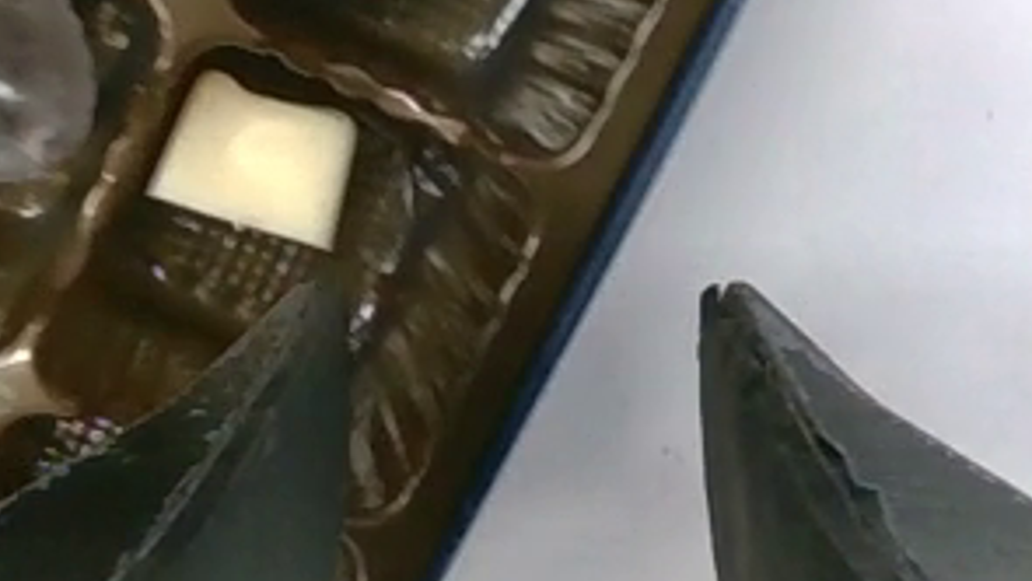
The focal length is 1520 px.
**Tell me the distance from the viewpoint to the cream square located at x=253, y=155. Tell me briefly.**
The camera is separated from the cream square located at x=253, y=155 by 6.5 inches.

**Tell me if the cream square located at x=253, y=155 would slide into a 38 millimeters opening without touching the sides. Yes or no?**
Yes.

